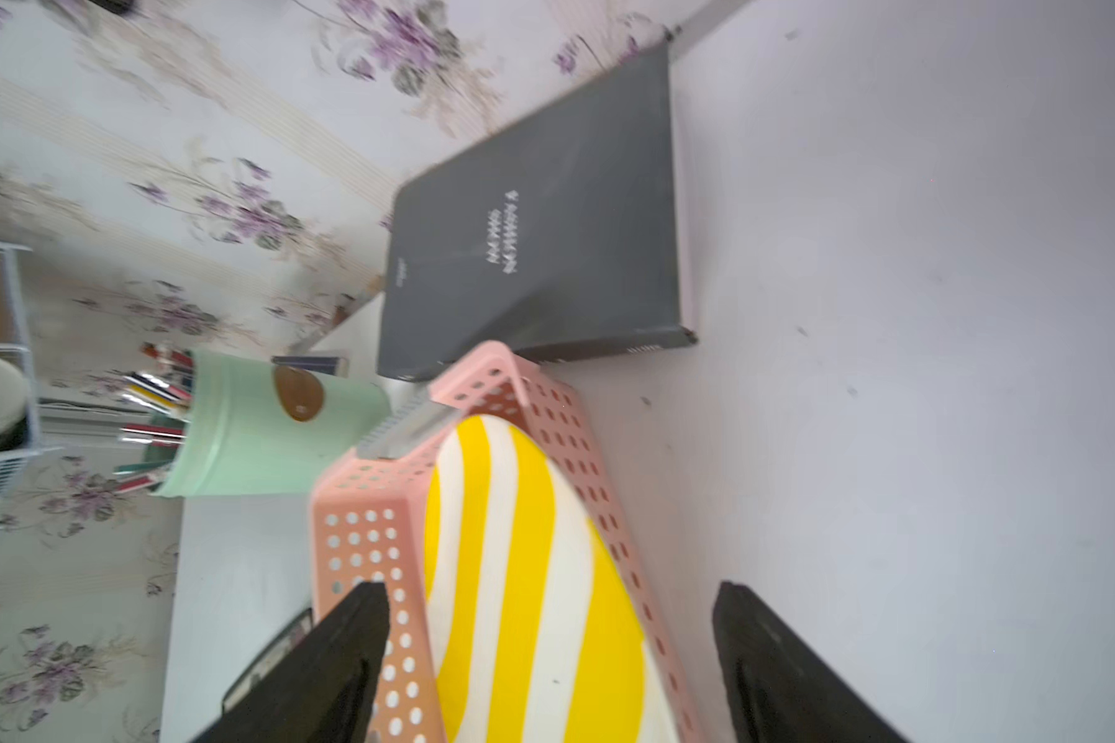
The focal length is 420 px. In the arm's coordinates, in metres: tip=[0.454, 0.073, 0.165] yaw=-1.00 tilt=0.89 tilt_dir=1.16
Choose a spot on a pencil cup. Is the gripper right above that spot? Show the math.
Pencil cup: pixel (276, 421)
Going straight down, the gripper lands at: (718, 535)
Gap right in the image ≈ -0.300 m
Gap up in the image ≈ 0.068 m
Image right, in the arm's axes = (cos(yaw), sin(yaw)) = (cos(-1.00), sin(-1.00)) = (0.540, -0.841)
Image up, in the arm's axes = (-sin(yaw), cos(yaw)) = (0.841, 0.540)
Move = gap right × image right + gap up × image up = -0.300 × (0.540, -0.841) + 0.068 × (0.841, 0.540) = (-0.105, 0.289) m
Target = tip + move = (0.454, 0.073) + (-0.105, 0.289) = (0.349, 0.362) m
Length of the move = √((-0.105)² + 0.289²) = 0.307 m
Lined up (within 0.02 m)? 0.307 ≥ 0.02, so no
